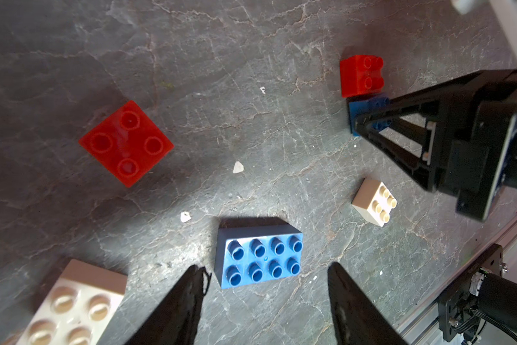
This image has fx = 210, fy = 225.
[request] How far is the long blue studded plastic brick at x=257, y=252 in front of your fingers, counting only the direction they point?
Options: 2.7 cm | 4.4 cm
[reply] 4.4 cm
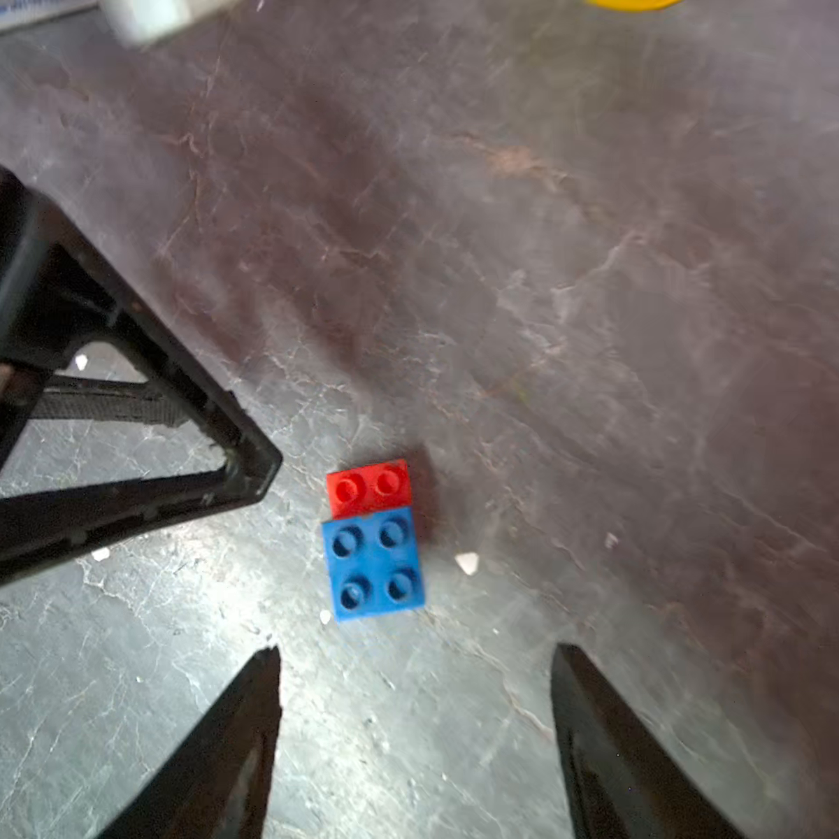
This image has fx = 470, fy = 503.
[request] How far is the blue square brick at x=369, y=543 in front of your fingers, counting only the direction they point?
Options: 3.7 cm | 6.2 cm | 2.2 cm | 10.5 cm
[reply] 6.2 cm
